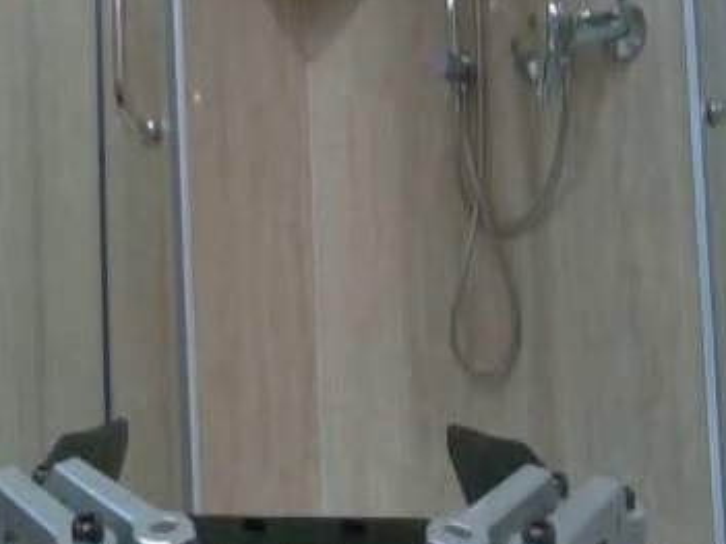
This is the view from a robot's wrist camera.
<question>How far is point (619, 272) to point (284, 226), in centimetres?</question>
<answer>~61.0 centimetres</answer>
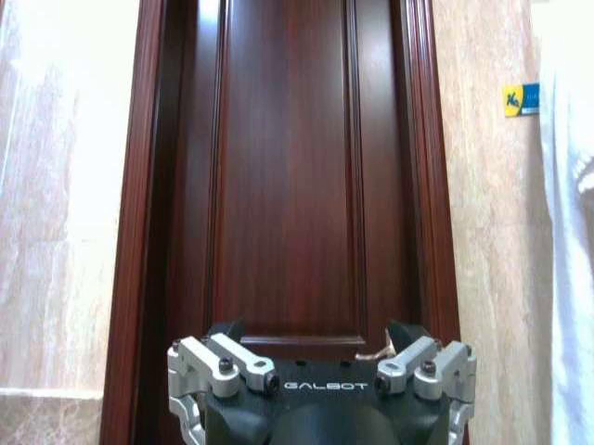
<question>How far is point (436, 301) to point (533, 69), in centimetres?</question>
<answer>~52.0 centimetres</answer>
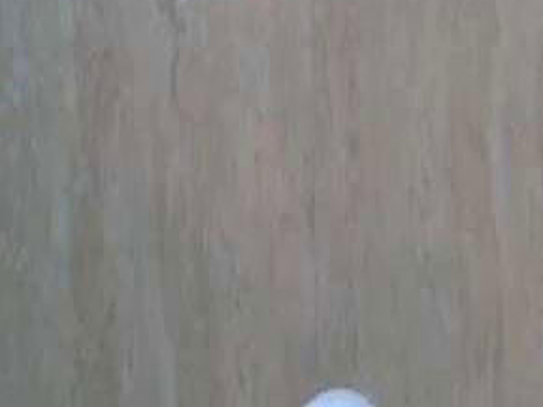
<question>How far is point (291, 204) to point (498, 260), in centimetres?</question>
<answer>~12.3 centimetres</answer>
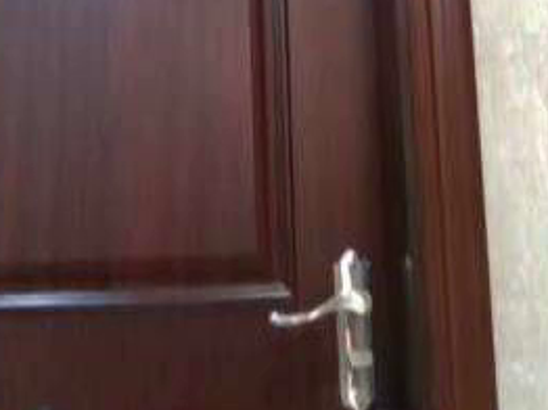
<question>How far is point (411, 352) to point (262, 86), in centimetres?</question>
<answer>~29.3 centimetres</answer>
